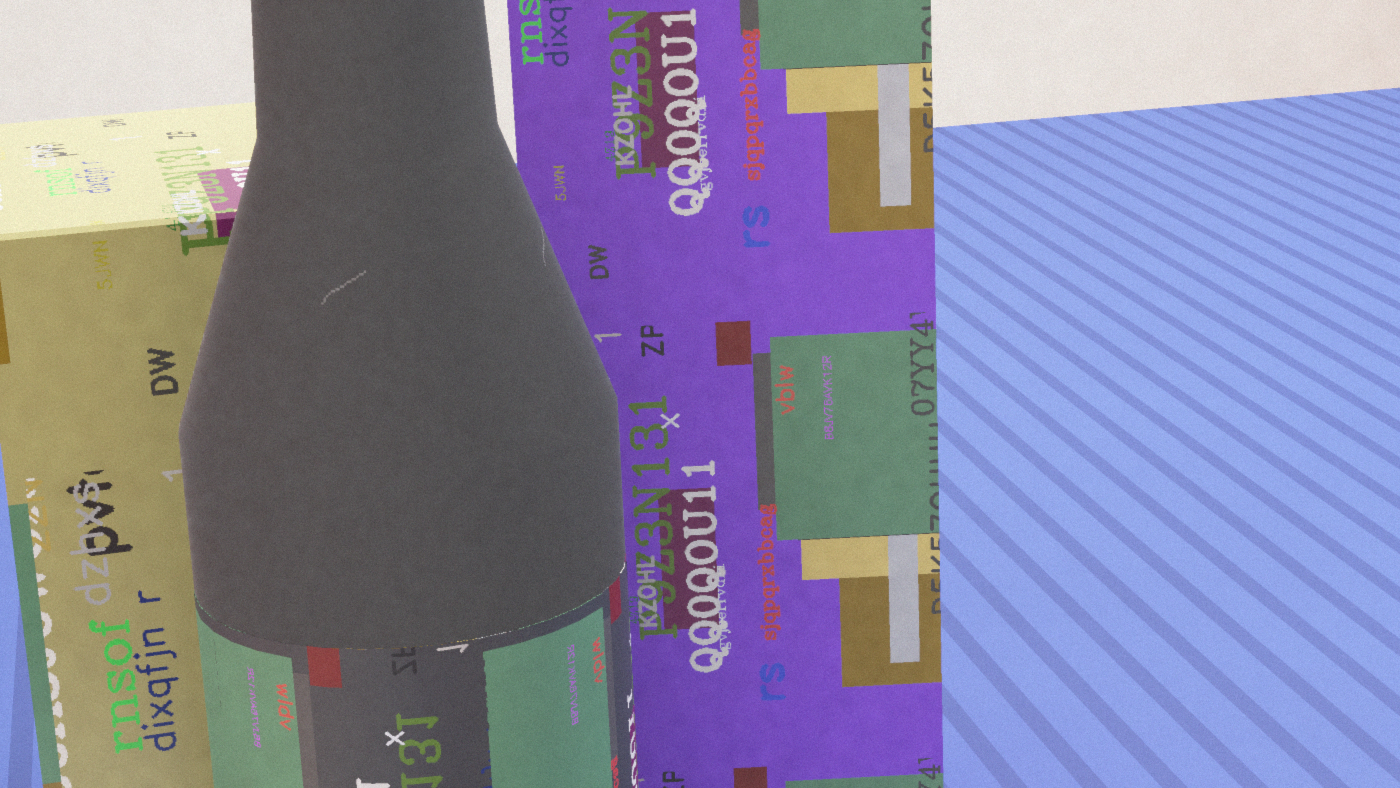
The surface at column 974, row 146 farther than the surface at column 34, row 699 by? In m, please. 0.811 meters
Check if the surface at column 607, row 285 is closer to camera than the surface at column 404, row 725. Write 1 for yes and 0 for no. 0
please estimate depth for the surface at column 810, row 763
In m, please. 0.422 meters
